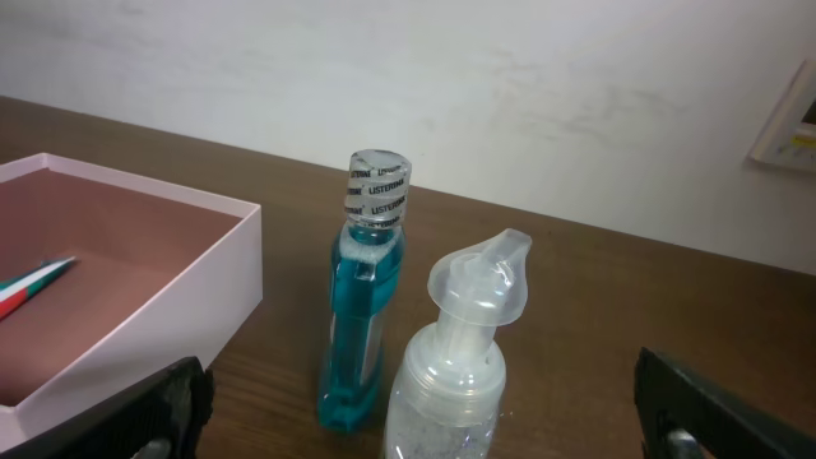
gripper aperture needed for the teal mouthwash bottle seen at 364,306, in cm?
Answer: Approximately 3.2 centimetres
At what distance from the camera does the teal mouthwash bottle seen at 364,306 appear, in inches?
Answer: Approximately 8.3 inches
